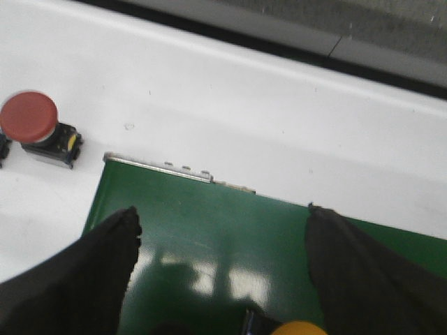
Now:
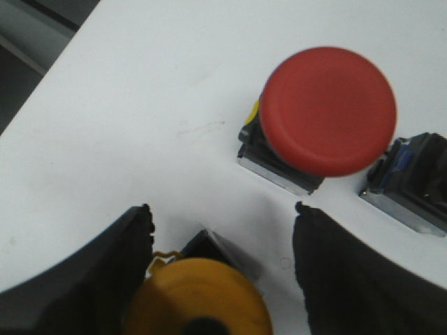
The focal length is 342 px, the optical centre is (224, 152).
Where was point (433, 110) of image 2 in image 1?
[76, 107]
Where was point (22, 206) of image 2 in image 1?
out of view
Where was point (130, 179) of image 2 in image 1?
out of view
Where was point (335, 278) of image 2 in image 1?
on the gripper
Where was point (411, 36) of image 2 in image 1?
[59, 72]
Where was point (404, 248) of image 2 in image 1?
[66, 180]
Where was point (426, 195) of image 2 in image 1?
[27, 144]
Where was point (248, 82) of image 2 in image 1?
out of view
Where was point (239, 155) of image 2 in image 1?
out of view
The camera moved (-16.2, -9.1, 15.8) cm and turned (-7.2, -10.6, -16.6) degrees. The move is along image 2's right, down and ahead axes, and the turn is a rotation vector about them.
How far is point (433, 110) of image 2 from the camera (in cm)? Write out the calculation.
Match in image 1: (76, 107)
Lens distortion: small
With the camera's turn undone = (76, 107) rotated by (7.2, 10.6, 16.6) degrees = (166, 36)
Parallax in x = 166 - 433 = -267 px
Pixels from centre = 166 - 224 = -58 px
Depth = (focal length * move right - pixels from centre * move ahead) / parallax = (342 * (-16.2) - (-58) * 15.8) / (-267) = (-5540.4 - (-916.4)) / (-267) = -4624 / (-267) = 17.3 cm
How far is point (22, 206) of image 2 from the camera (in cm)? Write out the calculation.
Match in image 1: out of view, so can't triangulate
Depth by eye ≈ 16.2 cm
